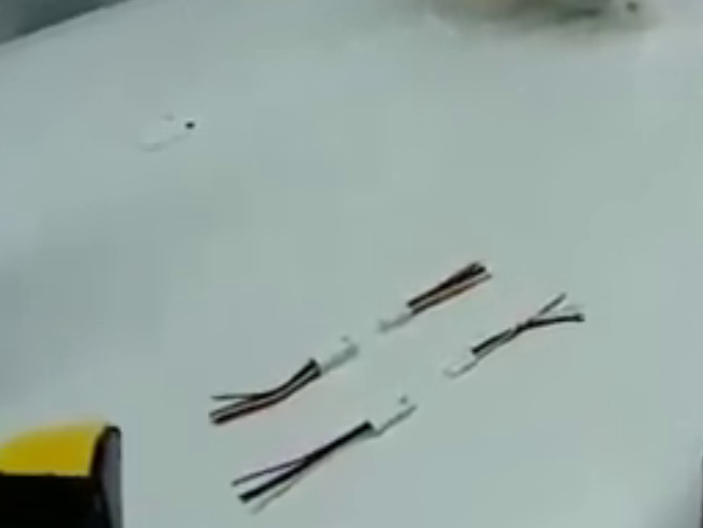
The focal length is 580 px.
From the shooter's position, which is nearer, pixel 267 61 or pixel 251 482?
pixel 251 482

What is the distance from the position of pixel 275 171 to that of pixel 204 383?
0.220m

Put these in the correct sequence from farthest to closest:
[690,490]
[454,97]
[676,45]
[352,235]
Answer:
[676,45], [454,97], [352,235], [690,490]

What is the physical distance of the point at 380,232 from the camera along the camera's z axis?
0.422m

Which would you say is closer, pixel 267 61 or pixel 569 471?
pixel 569 471

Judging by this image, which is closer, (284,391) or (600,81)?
(284,391)

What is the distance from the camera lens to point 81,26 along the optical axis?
0.911m

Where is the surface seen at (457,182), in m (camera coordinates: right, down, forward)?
(0.085, -0.065, 0.459)

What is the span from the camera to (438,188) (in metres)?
0.456

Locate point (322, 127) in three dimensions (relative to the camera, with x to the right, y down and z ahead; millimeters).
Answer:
(-29, -128, 543)

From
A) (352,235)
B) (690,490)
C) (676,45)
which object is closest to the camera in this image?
(690,490)

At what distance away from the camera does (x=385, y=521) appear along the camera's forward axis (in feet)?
0.858

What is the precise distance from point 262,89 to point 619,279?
43.5cm

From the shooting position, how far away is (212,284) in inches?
15.56

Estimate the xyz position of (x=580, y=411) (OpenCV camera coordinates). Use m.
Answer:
(0.121, 0.084, 0.292)

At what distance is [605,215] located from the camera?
0.410 m

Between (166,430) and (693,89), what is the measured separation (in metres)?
0.618

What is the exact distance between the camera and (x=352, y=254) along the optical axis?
407mm

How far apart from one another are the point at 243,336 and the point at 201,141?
0.258m

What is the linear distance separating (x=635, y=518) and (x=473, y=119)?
1.305 ft

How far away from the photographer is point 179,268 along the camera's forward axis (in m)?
0.409

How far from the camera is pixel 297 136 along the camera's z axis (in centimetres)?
53.6

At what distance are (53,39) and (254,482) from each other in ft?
2.963
